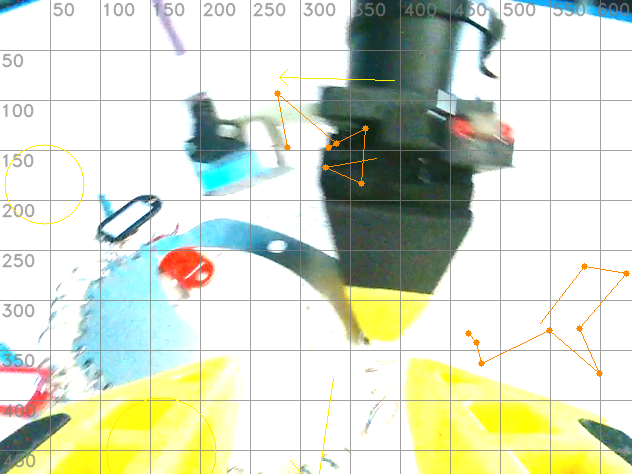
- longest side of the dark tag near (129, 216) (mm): 47
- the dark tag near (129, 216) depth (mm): 255
